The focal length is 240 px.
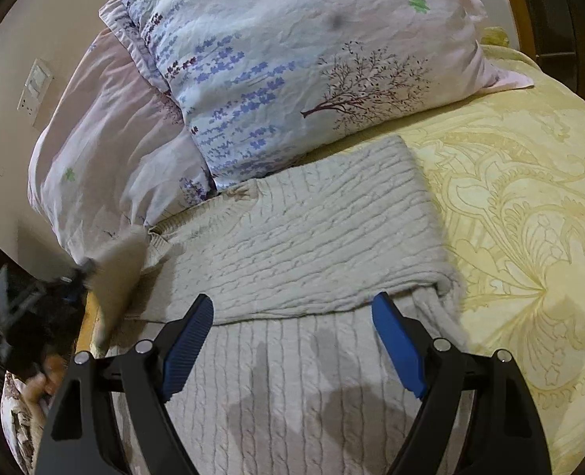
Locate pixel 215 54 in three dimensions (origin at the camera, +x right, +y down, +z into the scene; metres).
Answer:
(-0.081, -0.191, 0.189)

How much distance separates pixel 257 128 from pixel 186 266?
0.167 meters

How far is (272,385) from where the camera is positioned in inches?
5.60

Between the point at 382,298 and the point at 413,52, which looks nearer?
the point at 382,298

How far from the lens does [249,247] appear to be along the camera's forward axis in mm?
215

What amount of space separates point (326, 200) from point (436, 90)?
175 mm

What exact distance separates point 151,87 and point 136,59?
53 millimetres

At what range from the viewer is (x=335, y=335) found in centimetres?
14.6

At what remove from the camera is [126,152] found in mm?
274

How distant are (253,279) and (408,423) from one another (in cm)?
15.1

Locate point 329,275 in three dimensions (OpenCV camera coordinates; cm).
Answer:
(2.5, 2.5, 16.0)

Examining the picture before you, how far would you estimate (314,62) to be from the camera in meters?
0.182

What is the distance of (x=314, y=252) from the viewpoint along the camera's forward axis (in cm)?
17.7

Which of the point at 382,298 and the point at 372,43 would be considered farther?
the point at 372,43

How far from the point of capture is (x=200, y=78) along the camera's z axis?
0.672ft

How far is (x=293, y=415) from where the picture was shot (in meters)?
0.123

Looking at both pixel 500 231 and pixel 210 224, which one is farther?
pixel 210 224

